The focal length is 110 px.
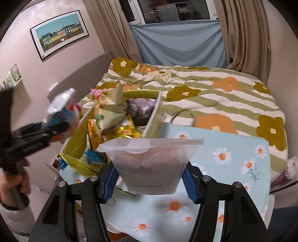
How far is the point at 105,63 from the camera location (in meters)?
1.335

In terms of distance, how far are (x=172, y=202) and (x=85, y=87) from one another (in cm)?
139.2

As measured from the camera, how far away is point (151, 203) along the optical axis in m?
0.249

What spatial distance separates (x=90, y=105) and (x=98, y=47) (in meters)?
1.089

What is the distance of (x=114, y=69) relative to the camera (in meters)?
1.148

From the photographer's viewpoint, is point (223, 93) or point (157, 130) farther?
point (223, 93)

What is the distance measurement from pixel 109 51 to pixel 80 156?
1.635 meters

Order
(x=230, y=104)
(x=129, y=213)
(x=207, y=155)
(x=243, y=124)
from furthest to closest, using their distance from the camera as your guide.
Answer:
(x=230, y=104)
(x=243, y=124)
(x=207, y=155)
(x=129, y=213)

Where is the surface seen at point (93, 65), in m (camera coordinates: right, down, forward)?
(-0.718, -0.784, 1.185)

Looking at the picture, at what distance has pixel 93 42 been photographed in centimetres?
115.1

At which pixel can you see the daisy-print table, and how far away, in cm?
[232,149], 27.7 cm

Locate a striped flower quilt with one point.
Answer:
[214, 97]

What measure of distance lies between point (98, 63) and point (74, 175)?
143.0cm

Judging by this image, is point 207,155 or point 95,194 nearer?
point 95,194

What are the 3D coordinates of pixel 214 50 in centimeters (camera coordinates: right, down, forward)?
(80.8, -94.1, 100.3)

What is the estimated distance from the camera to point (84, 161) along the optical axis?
0.308 metres

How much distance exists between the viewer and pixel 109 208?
0.256 meters

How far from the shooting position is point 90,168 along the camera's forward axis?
30.4cm

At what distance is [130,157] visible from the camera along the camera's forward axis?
87mm

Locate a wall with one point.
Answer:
[46, 74]

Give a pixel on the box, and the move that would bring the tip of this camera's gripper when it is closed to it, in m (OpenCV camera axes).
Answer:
(74,141), offset (-0.256, 0.013, 0.199)
